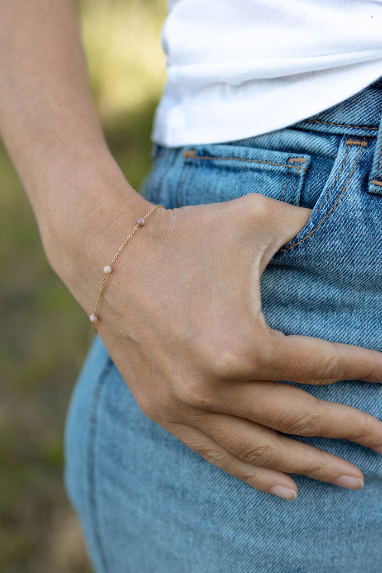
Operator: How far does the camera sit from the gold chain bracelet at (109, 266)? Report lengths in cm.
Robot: 29.9 cm
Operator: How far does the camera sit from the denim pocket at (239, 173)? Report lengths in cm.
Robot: 31.1 cm
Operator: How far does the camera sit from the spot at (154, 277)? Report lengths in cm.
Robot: 29.0 cm
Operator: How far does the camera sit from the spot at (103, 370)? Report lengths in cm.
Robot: 35.5 cm
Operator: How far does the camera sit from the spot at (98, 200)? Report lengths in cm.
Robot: 31.0 cm
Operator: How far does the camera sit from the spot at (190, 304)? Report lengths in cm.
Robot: 28.0 cm
